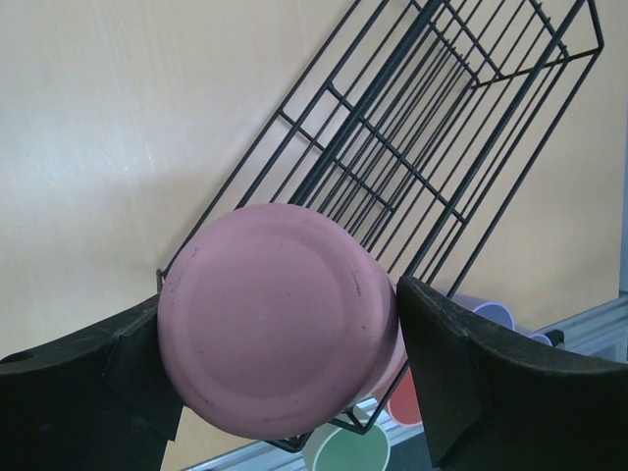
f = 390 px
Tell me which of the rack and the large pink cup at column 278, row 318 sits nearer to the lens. The large pink cup.
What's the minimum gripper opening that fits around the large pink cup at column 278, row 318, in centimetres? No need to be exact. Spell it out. Seven centimetres.
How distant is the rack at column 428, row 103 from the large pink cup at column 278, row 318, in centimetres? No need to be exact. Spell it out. Forty-six centimetres.
